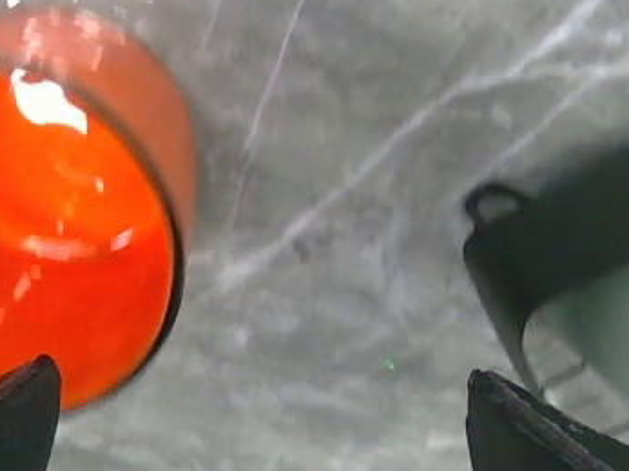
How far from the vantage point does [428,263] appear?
255mm

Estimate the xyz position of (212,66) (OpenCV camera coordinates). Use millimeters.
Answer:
(-31, -51, 220)

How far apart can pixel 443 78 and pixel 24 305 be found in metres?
0.145

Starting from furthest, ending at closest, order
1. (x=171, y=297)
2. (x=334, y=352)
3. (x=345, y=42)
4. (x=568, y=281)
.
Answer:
(x=334, y=352), (x=345, y=42), (x=568, y=281), (x=171, y=297)

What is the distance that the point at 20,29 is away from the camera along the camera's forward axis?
0.196 metres

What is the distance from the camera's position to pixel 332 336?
0.265m

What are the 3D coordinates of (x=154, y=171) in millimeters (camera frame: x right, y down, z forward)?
(-33, -13, 145)

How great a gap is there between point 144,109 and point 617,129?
0.157 meters

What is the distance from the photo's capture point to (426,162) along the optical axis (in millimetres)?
239

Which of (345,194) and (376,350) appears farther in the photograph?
(376,350)

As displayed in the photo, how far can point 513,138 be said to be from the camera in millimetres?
238

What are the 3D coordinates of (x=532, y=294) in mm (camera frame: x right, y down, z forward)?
(56, 15, 183)

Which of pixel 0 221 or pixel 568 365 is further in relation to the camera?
pixel 568 365

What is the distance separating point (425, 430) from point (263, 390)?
7.0cm

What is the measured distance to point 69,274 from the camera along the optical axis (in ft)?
0.740

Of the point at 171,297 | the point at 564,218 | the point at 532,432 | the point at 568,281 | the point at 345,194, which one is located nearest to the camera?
the point at 532,432

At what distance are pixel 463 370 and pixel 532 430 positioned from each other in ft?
0.564

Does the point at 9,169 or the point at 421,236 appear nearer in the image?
the point at 9,169

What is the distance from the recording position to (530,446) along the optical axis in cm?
10.8

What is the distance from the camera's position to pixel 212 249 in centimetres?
24.6

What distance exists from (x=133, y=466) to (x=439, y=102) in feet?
0.613

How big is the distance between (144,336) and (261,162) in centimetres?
8.6

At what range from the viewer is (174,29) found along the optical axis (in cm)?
21.5
